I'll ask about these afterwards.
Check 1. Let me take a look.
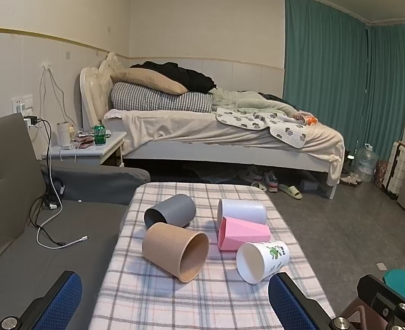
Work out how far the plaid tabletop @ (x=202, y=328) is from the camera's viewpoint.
0.27 metres
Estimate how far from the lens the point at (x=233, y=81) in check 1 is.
3.10 metres
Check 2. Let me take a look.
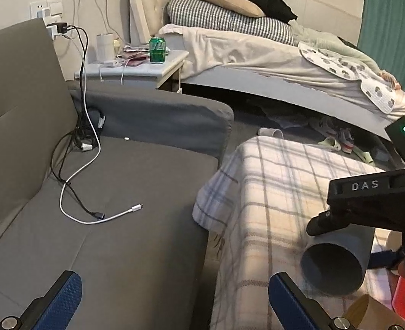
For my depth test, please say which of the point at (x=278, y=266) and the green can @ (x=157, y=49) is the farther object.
the green can @ (x=157, y=49)
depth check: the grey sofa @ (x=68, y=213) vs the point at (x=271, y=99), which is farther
the point at (x=271, y=99)
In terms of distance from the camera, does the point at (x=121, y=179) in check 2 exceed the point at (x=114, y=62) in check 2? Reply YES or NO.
NO
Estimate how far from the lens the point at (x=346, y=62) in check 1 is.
3.00 metres
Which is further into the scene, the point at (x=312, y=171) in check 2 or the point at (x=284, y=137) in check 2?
the point at (x=284, y=137) in check 2
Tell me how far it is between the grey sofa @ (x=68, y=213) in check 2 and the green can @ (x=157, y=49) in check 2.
0.73 metres
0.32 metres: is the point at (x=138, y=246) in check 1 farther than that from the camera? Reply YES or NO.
YES
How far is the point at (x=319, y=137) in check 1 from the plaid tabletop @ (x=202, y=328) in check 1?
1.81 metres
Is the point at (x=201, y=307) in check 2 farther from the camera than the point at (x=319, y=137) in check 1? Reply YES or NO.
NO
